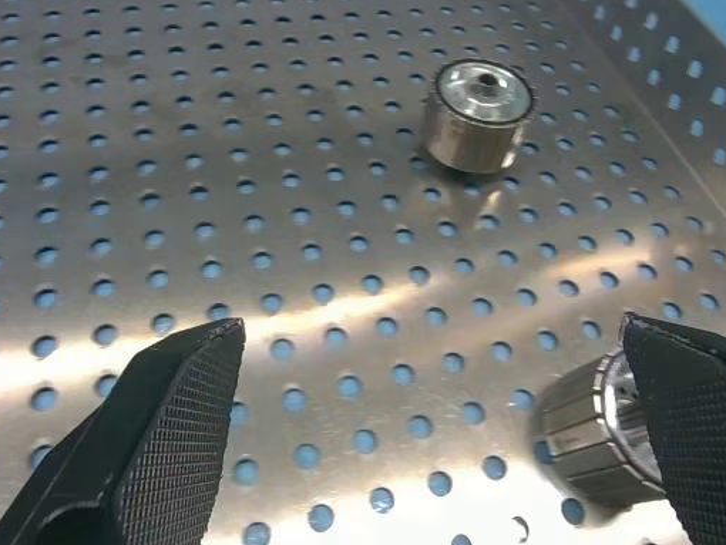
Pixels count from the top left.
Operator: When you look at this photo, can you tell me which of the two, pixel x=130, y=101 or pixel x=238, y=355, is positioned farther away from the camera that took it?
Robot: pixel x=130, y=101
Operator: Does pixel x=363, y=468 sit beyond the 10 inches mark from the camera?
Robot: no
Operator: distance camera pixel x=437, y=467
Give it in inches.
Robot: 7 inches
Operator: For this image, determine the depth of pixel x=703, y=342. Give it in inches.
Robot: 3 inches
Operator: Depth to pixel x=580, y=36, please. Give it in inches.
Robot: 12 inches
